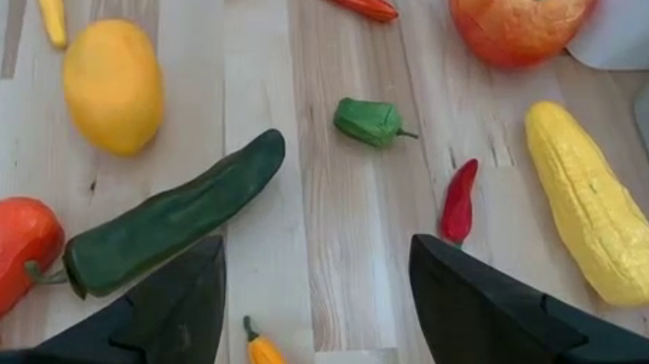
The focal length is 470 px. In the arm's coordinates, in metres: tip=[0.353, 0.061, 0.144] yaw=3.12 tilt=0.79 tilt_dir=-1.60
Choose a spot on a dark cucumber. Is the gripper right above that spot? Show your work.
Dark cucumber: pixel (177, 210)
Spot straight below the gripper: (293, 329)
Offset right in the image: about -0.059 m
Offset up in the image: about 0.054 m
Image right, in the arm's axes = (cos(yaw), sin(yaw)) = (cos(3.12), sin(3.12)) = (-1.000, 0.022)
Image up, in the arm's axes = (-sin(yaw), cos(yaw)) = (-0.022, -1.000)
Move = offset right * image right + offset up * image up = -0.059 * (-1.000, 0.022) + 0.054 * (-0.022, -1.000) = (0.058, -0.055) m
Target = tip + move = (0.353, 0.061) + (0.058, -0.055) = (0.411, 0.006) m
Length of the move = sqrt(0.058^2 + (-0.055)^2) = 0.080 m
Lined up (within 0.02 m)? 0.080 >= 0.02, so no
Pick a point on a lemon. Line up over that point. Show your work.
Lemon: pixel (114, 83)
Spot straight below the gripper: (293, 329)
Offset right in the image: about -0.092 m
Offset up in the image: about 0.113 m
Image right, in the arm's axes = (cos(yaw), sin(yaw)) = (cos(3.12), sin(3.12)) = (-1.000, 0.022)
Image up, in the arm's axes = (-sin(yaw), cos(yaw)) = (-0.022, -1.000)
Move = offset right * image right + offset up * image up = -0.092 * (-1.000, 0.022) + 0.113 * (-0.022, -1.000) = (0.090, -0.115) m
Target = tip + move = (0.353, 0.061) + (0.090, -0.115) = (0.443, -0.054) m
Length of the move = sqrt(0.090^2 + (-0.115)^2) = 0.146 m
Lined up before the move (within 0.02 m)? 0.146 >= 0.02, so no
